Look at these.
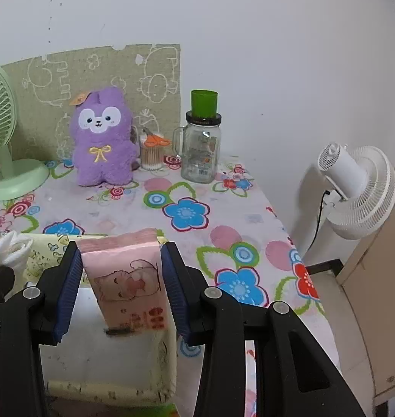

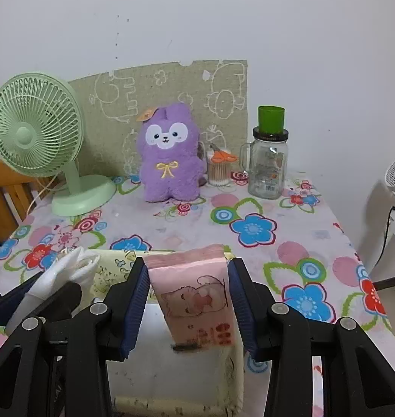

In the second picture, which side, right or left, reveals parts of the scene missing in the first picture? Left.
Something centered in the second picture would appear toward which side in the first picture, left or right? Left.
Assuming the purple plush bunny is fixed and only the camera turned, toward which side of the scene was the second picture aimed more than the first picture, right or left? Left.
